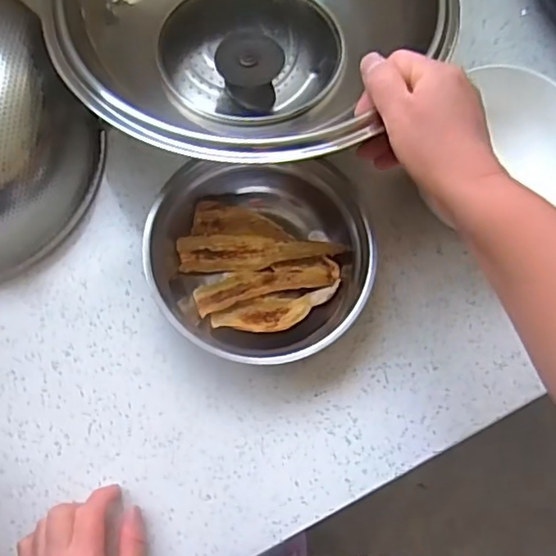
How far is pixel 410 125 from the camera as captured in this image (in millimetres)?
384

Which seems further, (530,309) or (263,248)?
(263,248)

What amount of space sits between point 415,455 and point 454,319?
0.414 ft

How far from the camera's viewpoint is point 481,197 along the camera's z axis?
359 mm

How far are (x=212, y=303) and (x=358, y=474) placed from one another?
19.1cm

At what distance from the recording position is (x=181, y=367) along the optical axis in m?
0.489

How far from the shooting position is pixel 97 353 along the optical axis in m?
0.484

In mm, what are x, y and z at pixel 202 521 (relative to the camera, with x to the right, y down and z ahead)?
(-64, 204, 453)

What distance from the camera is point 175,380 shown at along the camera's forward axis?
48.6 cm

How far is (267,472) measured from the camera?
1.536 ft

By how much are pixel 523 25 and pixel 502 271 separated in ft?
1.196

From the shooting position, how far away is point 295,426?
0.481 meters

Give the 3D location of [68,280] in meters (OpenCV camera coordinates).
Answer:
(-0.186, 0.005, 0.501)

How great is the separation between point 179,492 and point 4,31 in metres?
0.396

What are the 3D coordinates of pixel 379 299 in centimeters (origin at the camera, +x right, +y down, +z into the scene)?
(8.8, 2.3, 52.0)

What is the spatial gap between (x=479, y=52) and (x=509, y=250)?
0.332 metres

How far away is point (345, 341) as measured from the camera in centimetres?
50.6

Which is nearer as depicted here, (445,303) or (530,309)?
(530,309)

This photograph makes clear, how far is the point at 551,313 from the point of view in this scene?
13.34 inches

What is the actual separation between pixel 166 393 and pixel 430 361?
233 mm
